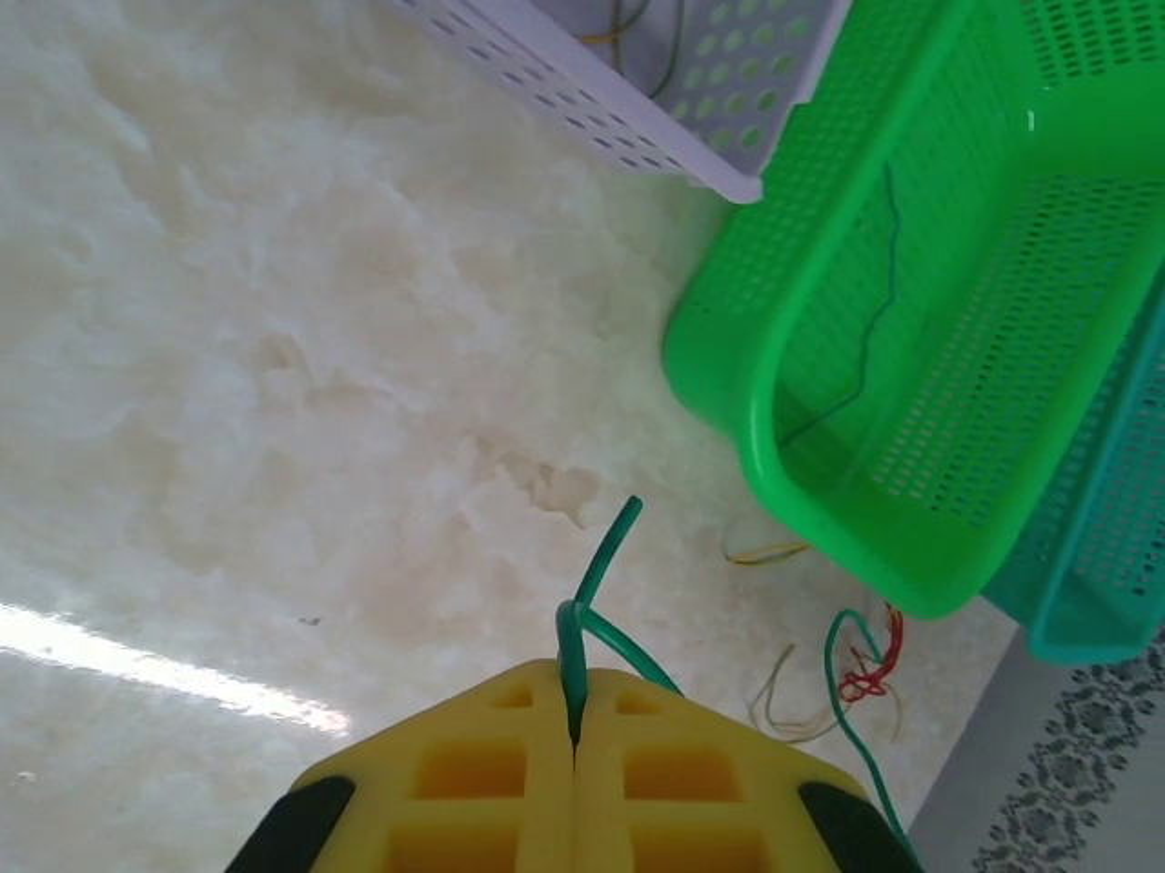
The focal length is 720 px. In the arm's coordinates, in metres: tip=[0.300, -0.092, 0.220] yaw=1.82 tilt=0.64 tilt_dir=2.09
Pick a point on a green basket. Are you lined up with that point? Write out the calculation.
Green basket: at (900, 328)
Spot straight below the gripper: (238, 400)
Gap right in the picture ~ 0.390 m
Gap up in the picture ~ -0.002 m
Picture right, in the arm's axes = (cos(yaw), sin(yaw)) = (cos(1.82), sin(1.82)) = (-0.247, 0.969)
Picture up, in the arm's axes = (-sin(yaw), cos(yaw)) = (-0.969, -0.247)
Move = gap right * picture right + gap up * picture up = 0.390 * (-0.247, 0.969) + (-0.002) * (-0.969, -0.247) = (-0.094, 0.378) m
New position = tip + move = (0.300, -0.092) + (-0.094, 0.378) = (0.206, 0.286) m
Length of the move = sqrt((-0.094)**2 + 0.378**2) = 0.390 m
Lined up (within 0.02 m)? 0.390 >= 0.02, so no
